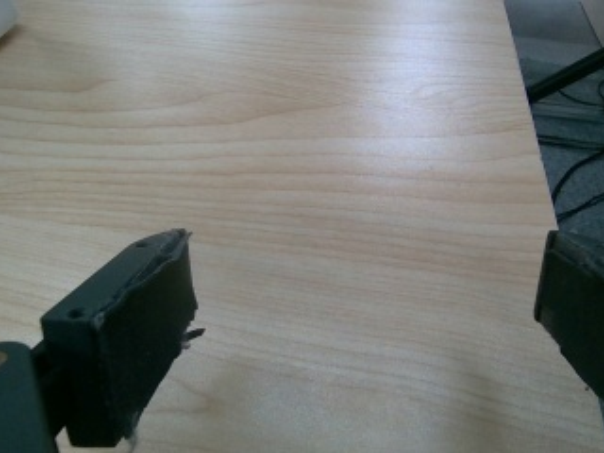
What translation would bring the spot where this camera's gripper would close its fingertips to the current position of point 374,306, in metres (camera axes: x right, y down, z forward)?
(0.006, 0.017, 0.016)

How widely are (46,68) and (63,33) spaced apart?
0.038 m

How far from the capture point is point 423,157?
17.0 cm

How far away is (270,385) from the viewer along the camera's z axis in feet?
0.373

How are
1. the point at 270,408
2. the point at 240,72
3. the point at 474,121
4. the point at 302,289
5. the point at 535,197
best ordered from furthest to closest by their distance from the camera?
the point at 240,72
the point at 474,121
the point at 535,197
the point at 302,289
the point at 270,408

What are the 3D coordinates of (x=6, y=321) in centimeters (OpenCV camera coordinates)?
(-8.9, 2.9, 12.9)

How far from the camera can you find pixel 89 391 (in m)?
0.065

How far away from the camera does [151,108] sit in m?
0.195

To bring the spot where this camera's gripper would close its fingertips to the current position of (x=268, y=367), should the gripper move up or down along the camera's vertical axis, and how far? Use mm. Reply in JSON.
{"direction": "down", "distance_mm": 31}

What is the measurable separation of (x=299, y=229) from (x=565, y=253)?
0.285 ft

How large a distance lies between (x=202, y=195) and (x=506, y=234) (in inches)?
4.48

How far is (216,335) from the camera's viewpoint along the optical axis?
0.124 meters

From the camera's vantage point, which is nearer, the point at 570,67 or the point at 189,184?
the point at 189,184

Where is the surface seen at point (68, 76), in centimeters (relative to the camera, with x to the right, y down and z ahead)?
(-11.6, -7.5, 21.2)

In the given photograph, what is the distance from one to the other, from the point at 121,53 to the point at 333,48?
11.4 centimetres

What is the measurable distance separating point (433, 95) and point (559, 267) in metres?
0.137

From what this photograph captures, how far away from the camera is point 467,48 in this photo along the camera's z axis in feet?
0.739

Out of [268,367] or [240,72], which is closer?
[268,367]

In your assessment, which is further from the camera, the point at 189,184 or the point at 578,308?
the point at 189,184

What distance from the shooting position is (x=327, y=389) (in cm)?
11.3

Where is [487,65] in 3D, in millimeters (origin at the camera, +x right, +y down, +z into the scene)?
(100, -87, 214)

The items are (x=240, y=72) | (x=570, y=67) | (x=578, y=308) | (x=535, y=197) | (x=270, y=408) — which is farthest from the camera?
(x=570, y=67)

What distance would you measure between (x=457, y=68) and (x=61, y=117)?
195mm

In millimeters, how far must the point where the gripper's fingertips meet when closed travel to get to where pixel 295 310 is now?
31

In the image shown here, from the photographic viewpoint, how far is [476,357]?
11.6 centimetres

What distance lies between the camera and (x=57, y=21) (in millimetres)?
249

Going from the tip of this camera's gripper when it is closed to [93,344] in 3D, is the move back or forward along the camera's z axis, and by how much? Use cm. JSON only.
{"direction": "back", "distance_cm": 4.8}
